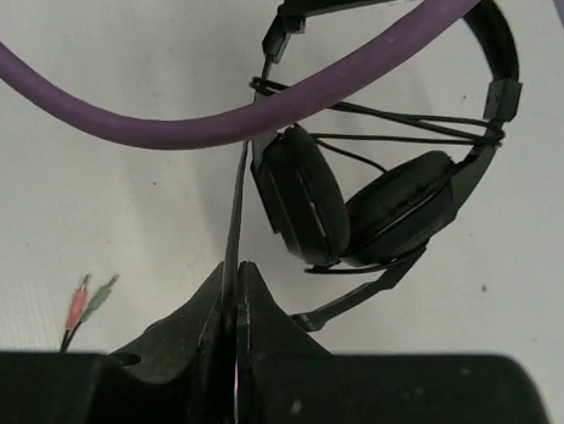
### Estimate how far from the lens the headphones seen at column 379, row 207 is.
30.9 cm

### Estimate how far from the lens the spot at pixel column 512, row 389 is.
3.4 cm

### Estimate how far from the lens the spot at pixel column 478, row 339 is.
47.6 cm

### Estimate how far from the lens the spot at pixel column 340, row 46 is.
50.9 cm

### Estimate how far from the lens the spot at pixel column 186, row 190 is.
43.4 cm

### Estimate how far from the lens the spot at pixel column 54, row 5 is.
43.9 cm

